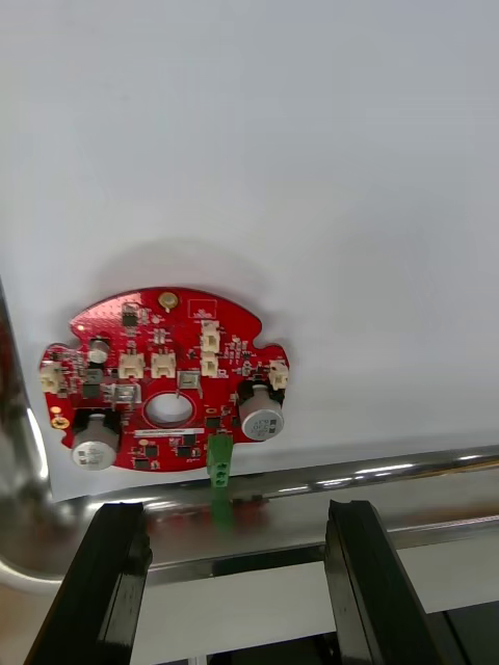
<question>What's the camera depth reading for the point at (94,342)?
A) 0.295 m
B) 0.138 m</question>
<answer>B) 0.138 m</answer>
<question>How far is it from the point at (468,415) over to the point at (452,568)?
A) 0.115 m
B) 0.207 m
C) 0.372 m</question>
<answer>A) 0.115 m</answer>
<question>What is the depth value of the point at (452,568)?
A) 0.242 m
B) 0.383 m</question>
<answer>A) 0.242 m</answer>
<question>At what distance from the camera does the point at (434,211) appear?
A) 0.091 m
B) 0.031 m
C) 0.156 m
D) 0.053 m</question>
<answer>C) 0.156 m</answer>
